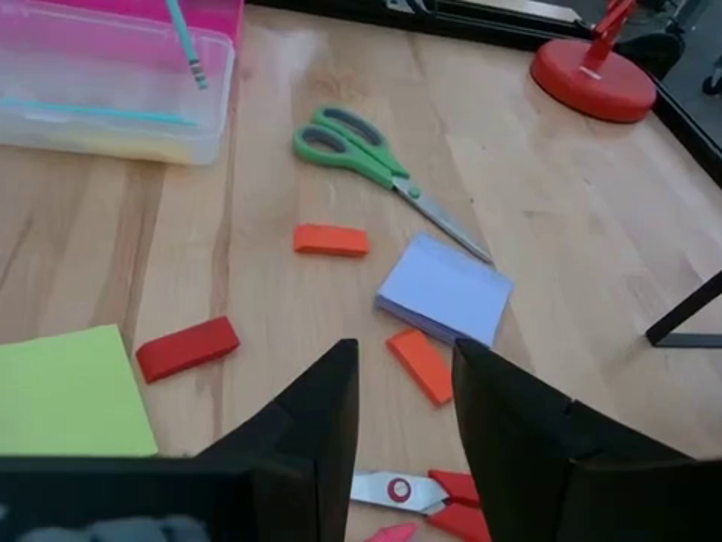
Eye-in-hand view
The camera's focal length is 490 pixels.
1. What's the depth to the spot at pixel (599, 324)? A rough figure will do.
about 34 cm
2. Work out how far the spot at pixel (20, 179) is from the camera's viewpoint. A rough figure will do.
about 31 cm
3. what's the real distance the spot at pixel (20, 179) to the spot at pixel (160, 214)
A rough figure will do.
about 9 cm
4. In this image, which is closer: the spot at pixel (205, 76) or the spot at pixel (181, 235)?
the spot at pixel (181, 235)
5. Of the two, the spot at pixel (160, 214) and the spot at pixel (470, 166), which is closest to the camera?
the spot at pixel (160, 214)
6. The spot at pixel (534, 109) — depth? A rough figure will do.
about 53 cm
